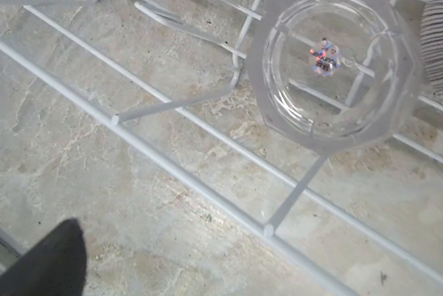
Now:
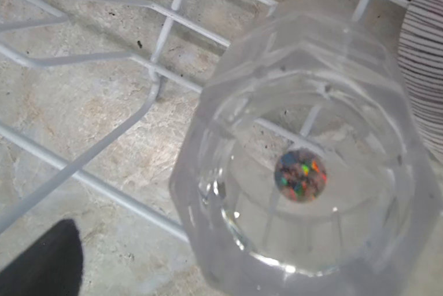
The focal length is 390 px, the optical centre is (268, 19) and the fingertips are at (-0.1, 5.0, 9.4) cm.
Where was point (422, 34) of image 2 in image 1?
[433, 12]
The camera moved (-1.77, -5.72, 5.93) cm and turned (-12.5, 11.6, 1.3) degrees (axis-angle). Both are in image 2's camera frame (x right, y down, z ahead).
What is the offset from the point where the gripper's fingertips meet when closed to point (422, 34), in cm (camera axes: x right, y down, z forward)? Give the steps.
Match in image 1: (433, 12)
Lens distortion: small
Corrected for the turn = (433, 12) rotated by (12.5, -11.6, -1.3) degrees = (348, -75)
Parallax in y = -75 - 34 = -109 px
Pixels from centre = -75 - 19 = -94 px
Depth = (focal length * move down - pixels from centre * move ahead) / parallax = (390 * (-5.72) - (-94) * 5.93) / (-109) = (-2230.8 - (-557.42)) / (-109) = -1673.38 / (-109) = 15.4 cm
Right of the camera = (x - centre x) * depth / focal length = (422 - 268) * 15.4 / 390 = 6.1 cm
Down from the camera = (y - centre y) * depth / focal length = (34 - 19) * 15.4 / 390 = 0.6 cm
Offset = (right, down, depth) - fingertips = (6.1, 0.6, 15.4) - (-0.1, 5.0, 9.4) = (6.2, -4.4, 6.0) cm
If I closed now, would that point be between the fingertips? no
